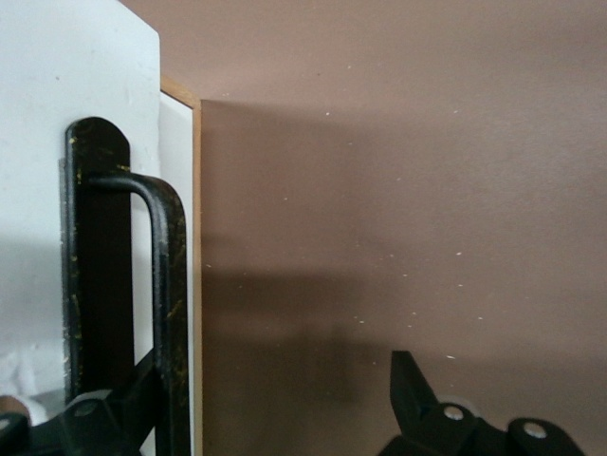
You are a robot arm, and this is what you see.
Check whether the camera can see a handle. yes
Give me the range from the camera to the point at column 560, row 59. Around 23.0 centimeters.
